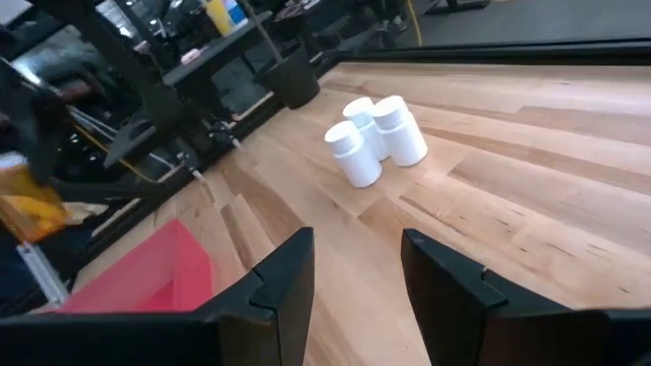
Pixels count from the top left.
the white bottle @ [353, 154] len (mm): 79
the white bottle @ [353, 154] width (real) (mm): 37
the white bottle @ [353, 154] depth from viewpoint (mm): 360
